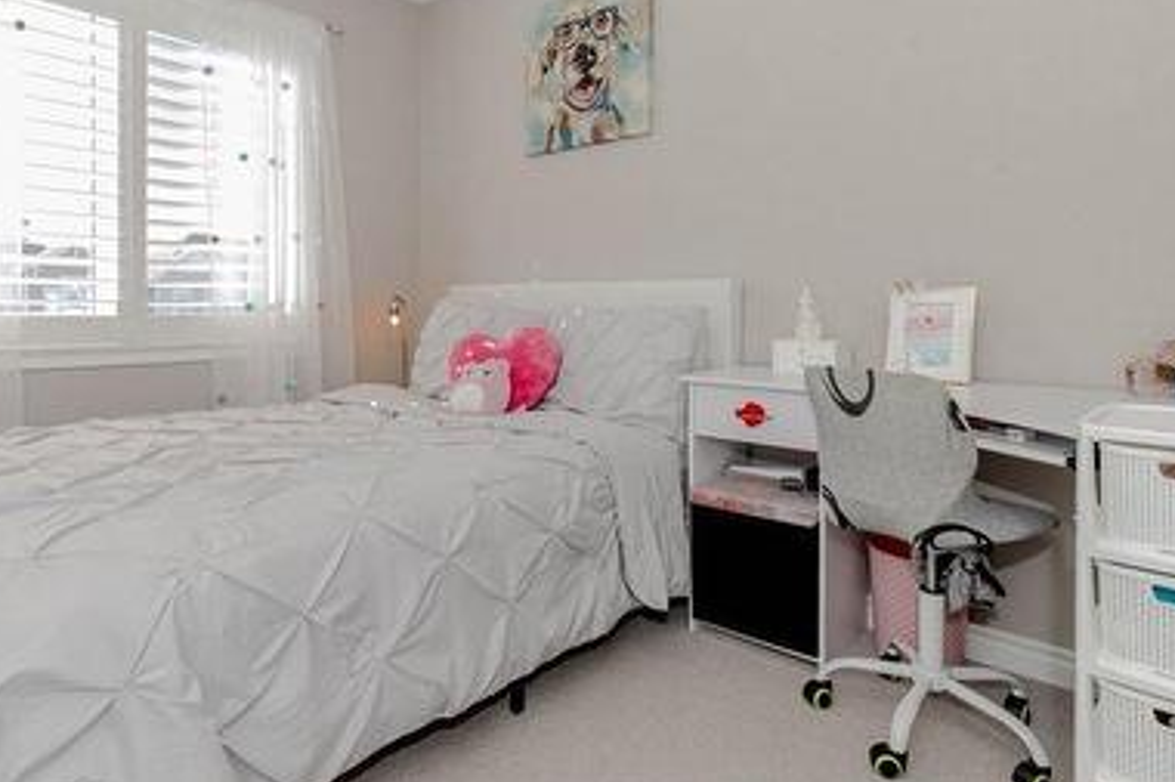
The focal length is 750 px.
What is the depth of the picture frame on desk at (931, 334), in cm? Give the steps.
Endpoints: (949, 284), (950, 384)
Actual size ≈ 29.1 cm
Size in the image = √((950 - 949)² + (384 - 284)²) = 100 px
Depth = focal length · actual size / size in the image = 750 · 29.1 / 100 = 218.2 cm
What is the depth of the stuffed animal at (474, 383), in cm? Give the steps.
Endpoints: (447, 387), (510, 387)
Actual size ≈ 22.5 cm
Size in the image = 510 - 447 = 63 px
Depth = focal length · actual size / size in the image = 750 · 22.5 / 63 = 267.9 cm
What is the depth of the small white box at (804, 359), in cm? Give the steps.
Endpoints: (770, 356), (838, 358)
Actual size ≈ 21.6 cm
Size in the image = √((838 - 770)² + (358 - 356)²) = 68 px
Depth = focal length · actual size / size in the image = 750 · 21.6 / 68 = 238.2 cm
